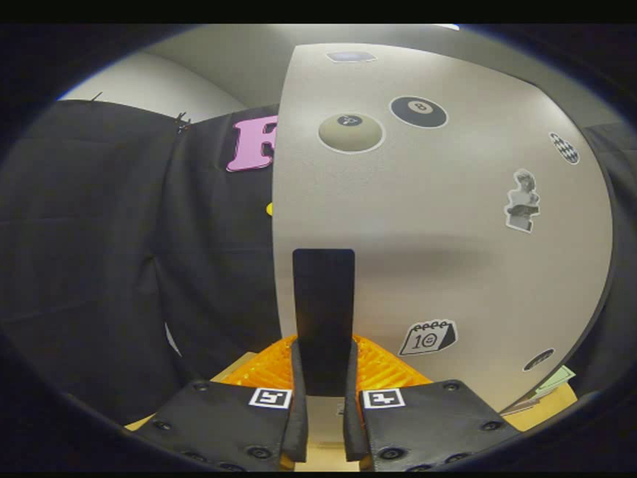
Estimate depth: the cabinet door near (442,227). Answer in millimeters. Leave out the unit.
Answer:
159
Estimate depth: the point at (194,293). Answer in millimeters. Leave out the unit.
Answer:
552
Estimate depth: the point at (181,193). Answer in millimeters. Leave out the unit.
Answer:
535
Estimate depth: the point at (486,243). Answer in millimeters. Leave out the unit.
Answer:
154
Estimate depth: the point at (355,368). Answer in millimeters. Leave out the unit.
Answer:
94
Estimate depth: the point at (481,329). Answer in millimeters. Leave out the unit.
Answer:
152
